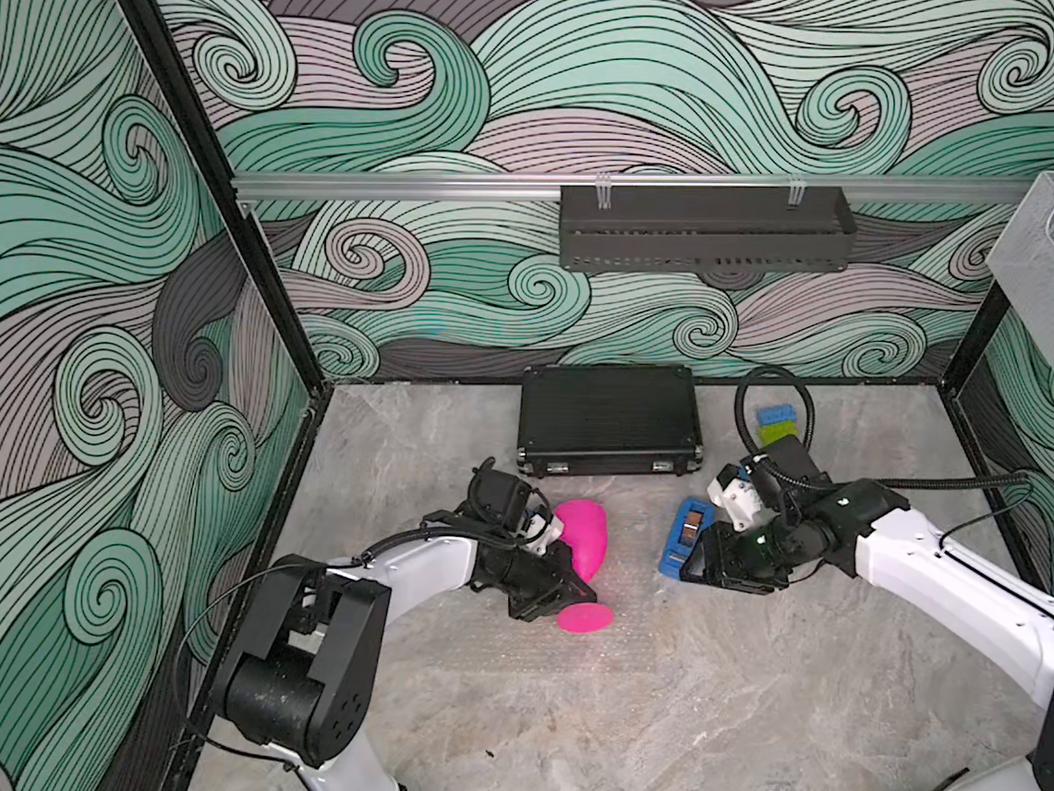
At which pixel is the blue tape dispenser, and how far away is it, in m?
(695, 516), 0.996 m
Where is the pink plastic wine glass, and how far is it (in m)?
(585, 524), 0.934 m
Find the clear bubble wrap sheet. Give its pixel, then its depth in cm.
(482, 655), 89.6 cm
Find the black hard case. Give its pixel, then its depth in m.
(636, 403), 1.169 m
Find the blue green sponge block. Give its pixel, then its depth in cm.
(775, 424), 115.2 cm
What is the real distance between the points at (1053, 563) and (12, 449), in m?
1.31
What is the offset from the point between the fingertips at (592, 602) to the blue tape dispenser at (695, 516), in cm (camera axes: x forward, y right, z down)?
10.5, 15.0, -10.2
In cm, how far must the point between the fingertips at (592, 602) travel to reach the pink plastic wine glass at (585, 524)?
10.7
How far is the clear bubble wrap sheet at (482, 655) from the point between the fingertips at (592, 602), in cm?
16.4
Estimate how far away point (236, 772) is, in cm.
81.2
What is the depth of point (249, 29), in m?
0.83
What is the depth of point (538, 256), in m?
1.09
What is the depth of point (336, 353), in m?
1.25
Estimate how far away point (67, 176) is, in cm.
70.6
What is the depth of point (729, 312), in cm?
118.1
